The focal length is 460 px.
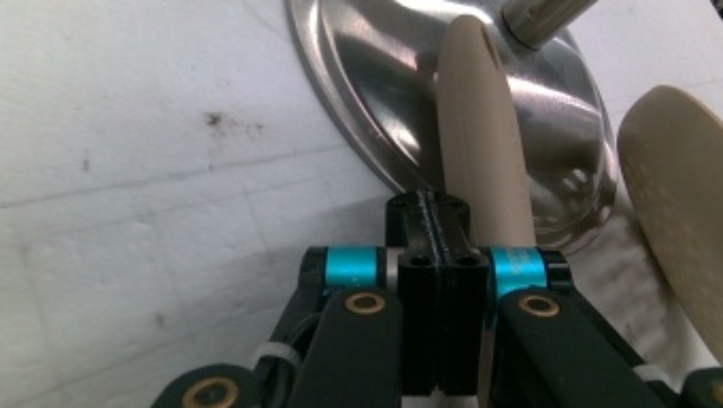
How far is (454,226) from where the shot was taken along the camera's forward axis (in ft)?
0.269

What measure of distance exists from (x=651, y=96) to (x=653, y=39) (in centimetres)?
20.5

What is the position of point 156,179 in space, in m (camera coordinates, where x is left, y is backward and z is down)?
(0.040, -0.091, -0.005)

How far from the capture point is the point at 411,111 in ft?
0.418

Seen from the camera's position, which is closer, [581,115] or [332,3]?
[332,3]

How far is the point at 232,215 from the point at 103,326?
31 mm

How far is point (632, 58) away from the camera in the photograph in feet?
0.829

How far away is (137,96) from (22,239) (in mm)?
35

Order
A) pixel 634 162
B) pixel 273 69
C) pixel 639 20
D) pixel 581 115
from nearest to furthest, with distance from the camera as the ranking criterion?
pixel 273 69 → pixel 634 162 → pixel 581 115 → pixel 639 20

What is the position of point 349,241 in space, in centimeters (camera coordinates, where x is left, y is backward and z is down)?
(0.3, -10.8, 0.9)

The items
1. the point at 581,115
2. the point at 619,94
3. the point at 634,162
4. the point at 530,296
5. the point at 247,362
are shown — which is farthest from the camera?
the point at 619,94

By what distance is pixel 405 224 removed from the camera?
0.274ft

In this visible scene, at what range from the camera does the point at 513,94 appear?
145 millimetres

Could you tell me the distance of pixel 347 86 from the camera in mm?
120

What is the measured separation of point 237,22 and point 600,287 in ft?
0.454

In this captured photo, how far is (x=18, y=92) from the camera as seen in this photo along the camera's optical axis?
0.276 ft

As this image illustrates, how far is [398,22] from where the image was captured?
5.32 inches

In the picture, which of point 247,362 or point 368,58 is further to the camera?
point 368,58

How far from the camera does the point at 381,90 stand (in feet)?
0.409

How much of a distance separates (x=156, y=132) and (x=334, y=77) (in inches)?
1.86

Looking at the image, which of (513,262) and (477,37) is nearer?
(513,262)

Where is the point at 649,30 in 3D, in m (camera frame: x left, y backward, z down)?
(-0.186, -0.291, -0.112)

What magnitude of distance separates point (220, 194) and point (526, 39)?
10.8cm
